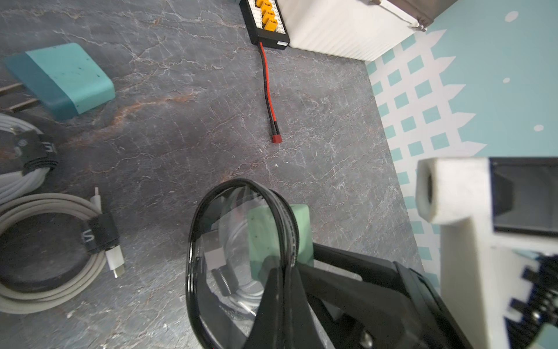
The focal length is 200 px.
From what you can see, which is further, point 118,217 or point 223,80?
point 223,80

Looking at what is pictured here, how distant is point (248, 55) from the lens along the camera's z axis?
291 mm

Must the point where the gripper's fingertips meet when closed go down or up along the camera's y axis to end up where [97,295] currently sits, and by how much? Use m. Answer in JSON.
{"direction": "down", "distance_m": 0.041}

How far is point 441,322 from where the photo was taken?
9.8cm

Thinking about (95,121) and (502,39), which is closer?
(95,121)

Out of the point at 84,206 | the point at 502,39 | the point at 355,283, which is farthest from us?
the point at 502,39

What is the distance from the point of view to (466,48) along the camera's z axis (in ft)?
1.30

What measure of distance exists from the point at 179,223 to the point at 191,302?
8.3 cm

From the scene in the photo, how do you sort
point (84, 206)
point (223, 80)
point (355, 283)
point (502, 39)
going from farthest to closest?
point (502, 39), point (223, 80), point (84, 206), point (355, 283)

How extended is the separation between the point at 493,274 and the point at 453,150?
45.8 cm

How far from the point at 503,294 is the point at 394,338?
4.7cm

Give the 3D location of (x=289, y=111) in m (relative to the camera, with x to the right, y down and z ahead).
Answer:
(0.012, -0.087, 0.314)

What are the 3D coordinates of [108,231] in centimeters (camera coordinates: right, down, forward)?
(-13.4, 4.5, 15.0)

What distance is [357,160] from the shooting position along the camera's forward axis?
0.40 metres

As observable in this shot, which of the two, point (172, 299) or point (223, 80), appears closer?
point (172, 299)

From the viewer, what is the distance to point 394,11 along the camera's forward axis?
0.33 metres

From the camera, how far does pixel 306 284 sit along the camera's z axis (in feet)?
0.35

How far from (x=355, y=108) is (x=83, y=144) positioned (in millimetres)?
443

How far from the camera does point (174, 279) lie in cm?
18.0

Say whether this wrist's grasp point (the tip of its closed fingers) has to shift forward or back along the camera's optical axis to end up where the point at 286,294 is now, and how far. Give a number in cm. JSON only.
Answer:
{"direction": "back", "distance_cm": 1.8}

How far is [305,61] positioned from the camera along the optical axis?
36.8 cm

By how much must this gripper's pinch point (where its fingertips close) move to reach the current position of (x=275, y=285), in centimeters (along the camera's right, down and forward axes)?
(-0.2, -0.6, -1.6)

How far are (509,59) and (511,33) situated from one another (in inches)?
1.68

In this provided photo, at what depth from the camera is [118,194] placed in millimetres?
171

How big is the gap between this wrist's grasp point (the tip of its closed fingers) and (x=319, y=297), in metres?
0.02

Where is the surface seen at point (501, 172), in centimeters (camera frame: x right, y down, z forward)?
(9.4, 0.1, 8.3)

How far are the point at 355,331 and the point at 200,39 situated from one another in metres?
0.31
